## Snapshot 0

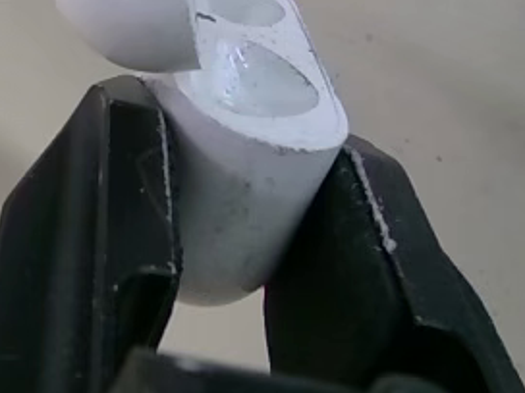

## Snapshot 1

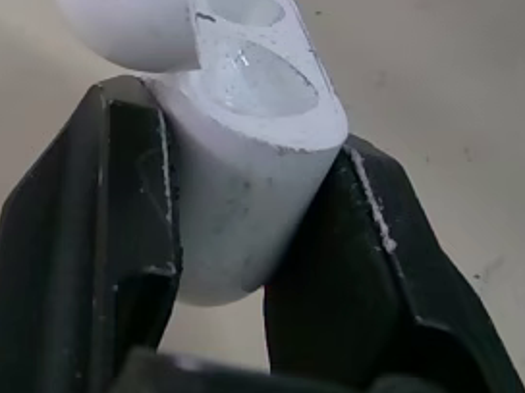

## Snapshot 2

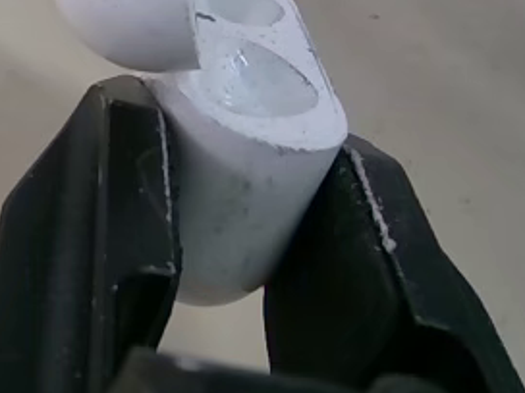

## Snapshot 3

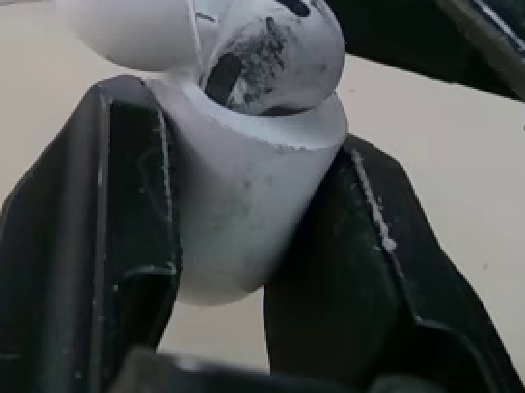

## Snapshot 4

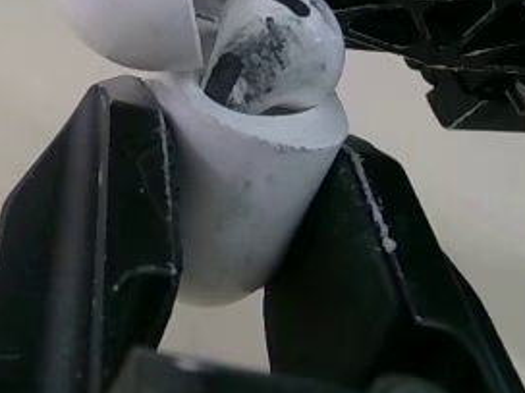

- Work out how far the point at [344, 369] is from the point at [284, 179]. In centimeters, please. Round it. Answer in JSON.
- {"result_cm": 2}
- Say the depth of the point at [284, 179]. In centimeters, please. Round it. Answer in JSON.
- {"result_cm": 7}
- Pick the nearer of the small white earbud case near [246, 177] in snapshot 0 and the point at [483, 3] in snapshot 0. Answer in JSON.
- {"result": "small white earbud case near [246, 177] in snapshot 0"}
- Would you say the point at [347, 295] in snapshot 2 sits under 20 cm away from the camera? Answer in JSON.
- {"result": true}
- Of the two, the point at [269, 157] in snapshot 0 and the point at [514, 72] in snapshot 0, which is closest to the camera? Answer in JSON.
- {"result": "point at [269, 157] in snapshot 0"}
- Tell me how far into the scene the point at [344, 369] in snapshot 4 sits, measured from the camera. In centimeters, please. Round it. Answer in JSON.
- {"result_cm": 7}
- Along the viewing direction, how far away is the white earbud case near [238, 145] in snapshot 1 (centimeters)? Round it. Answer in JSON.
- {"result_cm": 7}
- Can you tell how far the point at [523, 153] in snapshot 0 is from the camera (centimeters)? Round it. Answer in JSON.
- {"result_cm": 25}
